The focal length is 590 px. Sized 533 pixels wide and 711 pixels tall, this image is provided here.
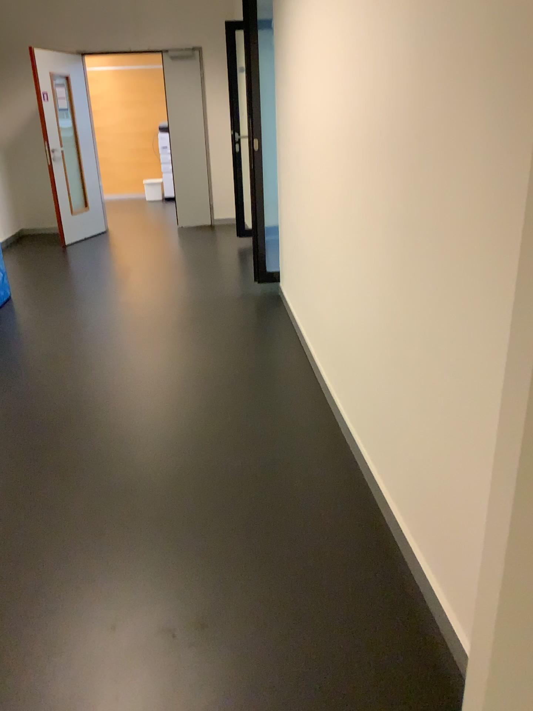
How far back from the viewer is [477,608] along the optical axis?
0.96 m

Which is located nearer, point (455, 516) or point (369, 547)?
point (455, 516)

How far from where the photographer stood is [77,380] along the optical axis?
3104mm

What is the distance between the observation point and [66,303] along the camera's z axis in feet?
14.5

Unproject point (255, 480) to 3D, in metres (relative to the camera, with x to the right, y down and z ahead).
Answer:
(-0.04, 0.50, 2.21)

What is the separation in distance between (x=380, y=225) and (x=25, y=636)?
1.56 meters

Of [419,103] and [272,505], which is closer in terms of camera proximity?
[419,103]

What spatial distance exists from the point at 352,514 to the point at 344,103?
58.0 inches

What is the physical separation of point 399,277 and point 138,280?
3600 millimetres

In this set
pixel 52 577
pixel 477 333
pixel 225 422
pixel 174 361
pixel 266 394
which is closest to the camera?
pixel 477 333

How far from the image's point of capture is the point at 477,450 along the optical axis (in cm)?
125

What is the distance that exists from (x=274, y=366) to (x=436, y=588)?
178 cm

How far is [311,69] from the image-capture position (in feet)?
8.86

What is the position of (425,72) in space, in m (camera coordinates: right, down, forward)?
(0.38, -0.65, 1.39)

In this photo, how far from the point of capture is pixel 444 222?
4.44ft

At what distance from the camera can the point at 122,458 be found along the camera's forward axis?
2389mm

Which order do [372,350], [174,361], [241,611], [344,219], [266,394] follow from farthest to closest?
1. [174,361]
2. [266,394]
3. [344,219]
4. [372,350]
5. [241,611]

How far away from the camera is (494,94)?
1.08m

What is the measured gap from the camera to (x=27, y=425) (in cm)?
269

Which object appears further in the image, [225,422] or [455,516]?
[225,422]

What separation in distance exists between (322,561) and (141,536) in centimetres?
60

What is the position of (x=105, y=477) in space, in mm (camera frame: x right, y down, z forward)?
(-614, 500, 2266)

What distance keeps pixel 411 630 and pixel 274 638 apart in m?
0.36
